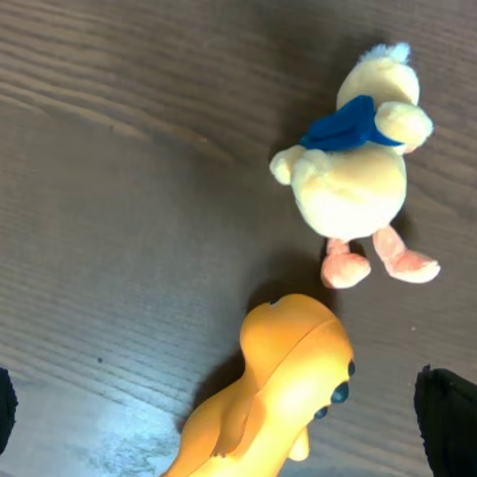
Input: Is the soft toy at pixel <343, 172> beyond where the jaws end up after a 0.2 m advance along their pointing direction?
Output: No
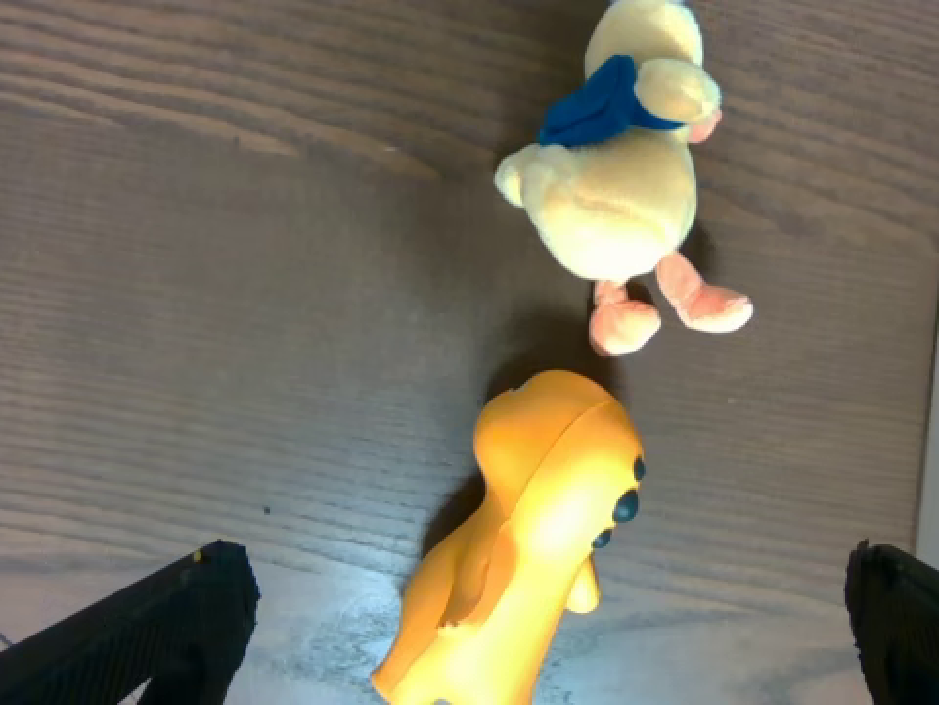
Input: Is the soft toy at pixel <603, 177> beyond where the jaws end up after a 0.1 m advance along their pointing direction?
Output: Yes
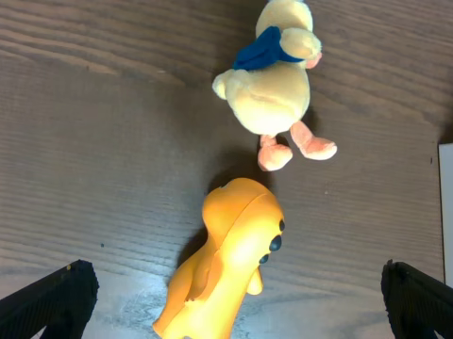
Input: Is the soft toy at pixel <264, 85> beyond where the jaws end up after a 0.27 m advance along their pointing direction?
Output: No
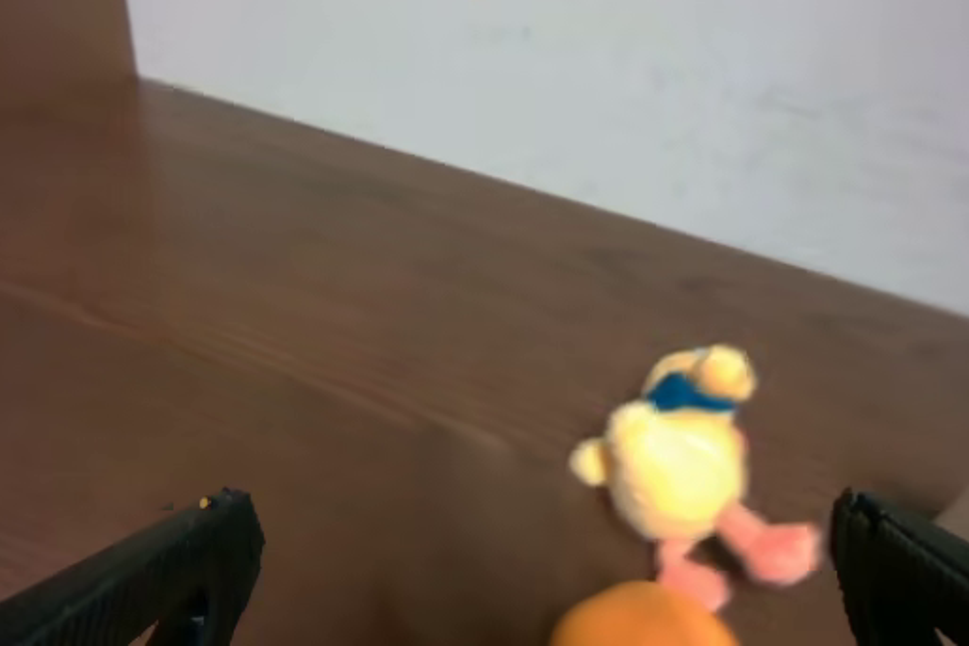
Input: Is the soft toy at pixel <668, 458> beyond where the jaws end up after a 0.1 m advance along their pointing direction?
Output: Yes
